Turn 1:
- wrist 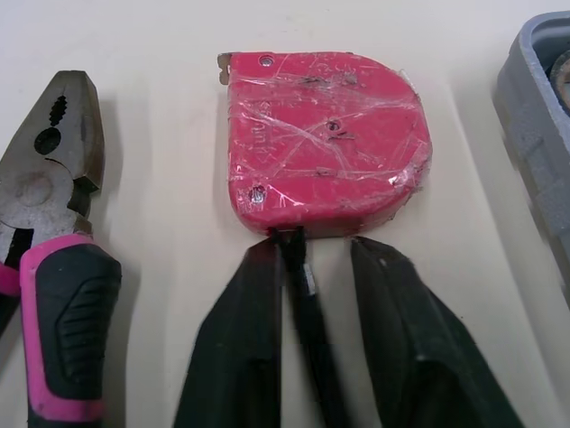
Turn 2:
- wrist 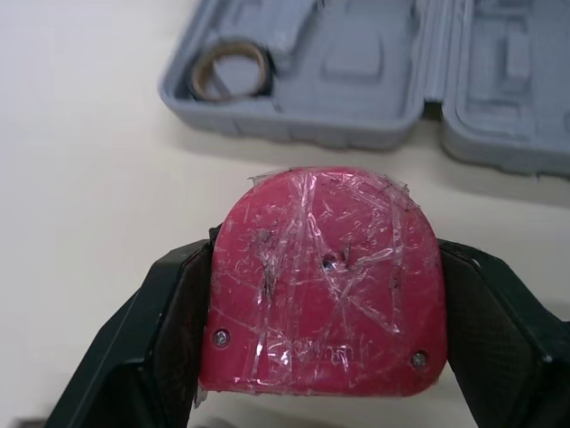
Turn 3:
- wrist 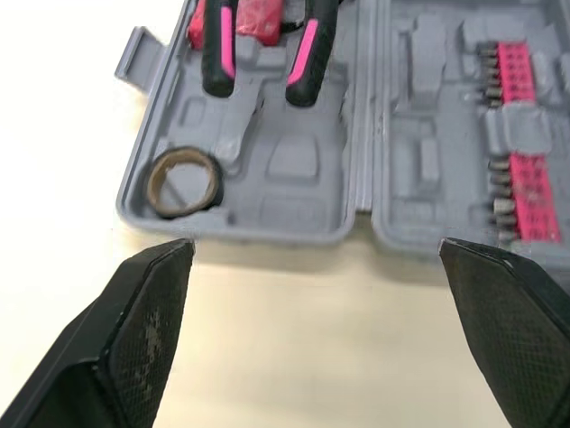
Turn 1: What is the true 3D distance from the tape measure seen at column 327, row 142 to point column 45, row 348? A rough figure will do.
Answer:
Approx. 3 inches.
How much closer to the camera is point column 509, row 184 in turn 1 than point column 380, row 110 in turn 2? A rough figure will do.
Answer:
2 inches.
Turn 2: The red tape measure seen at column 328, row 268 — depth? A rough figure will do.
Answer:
Approx. 3 inches.
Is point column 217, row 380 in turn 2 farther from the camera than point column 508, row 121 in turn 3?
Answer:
No.
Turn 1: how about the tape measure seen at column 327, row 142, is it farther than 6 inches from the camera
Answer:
No.
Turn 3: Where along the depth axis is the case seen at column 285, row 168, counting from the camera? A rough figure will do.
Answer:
Approx. 8 inches.
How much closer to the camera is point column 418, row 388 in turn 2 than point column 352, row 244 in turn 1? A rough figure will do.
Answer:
1 inch.
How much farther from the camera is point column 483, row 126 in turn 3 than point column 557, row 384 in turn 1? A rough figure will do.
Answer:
4 inches.
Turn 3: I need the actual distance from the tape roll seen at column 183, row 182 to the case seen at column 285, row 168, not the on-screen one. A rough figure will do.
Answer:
Approx. 2 inches.
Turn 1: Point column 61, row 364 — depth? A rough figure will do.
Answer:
Approx. 3 inches.
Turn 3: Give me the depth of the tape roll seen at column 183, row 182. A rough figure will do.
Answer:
Approx. 8 inches.
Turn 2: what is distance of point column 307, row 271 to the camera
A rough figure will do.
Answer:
Approx. 3 inches.
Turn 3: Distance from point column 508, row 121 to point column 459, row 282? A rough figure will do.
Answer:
Approx. 5 inches.
